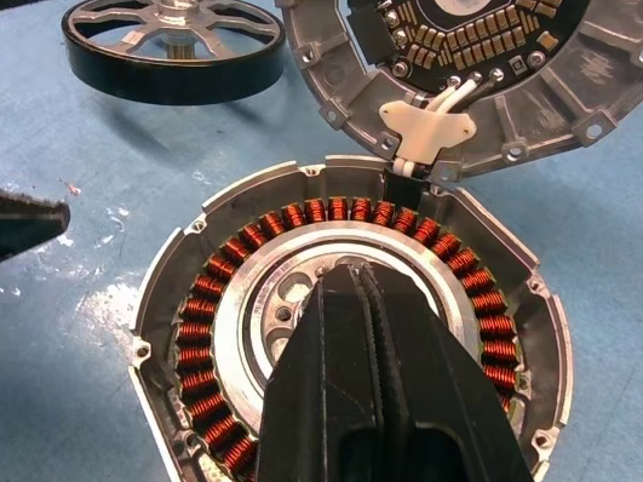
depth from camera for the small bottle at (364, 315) small bottle not visible
Where in the image do you see any motor housing, and how far from the camera (in cm)? (241, 314), 11.2 cm
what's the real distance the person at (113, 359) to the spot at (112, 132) not in frame
